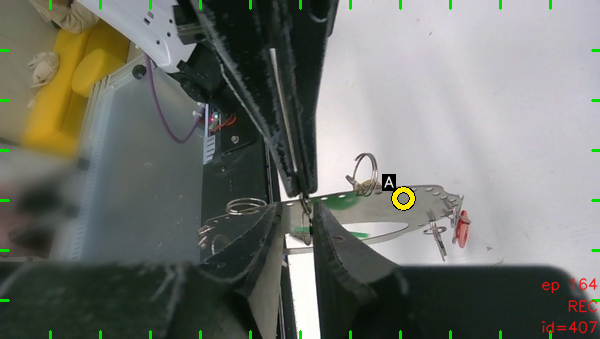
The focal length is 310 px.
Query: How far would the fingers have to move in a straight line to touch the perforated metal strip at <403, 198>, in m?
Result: 0.073
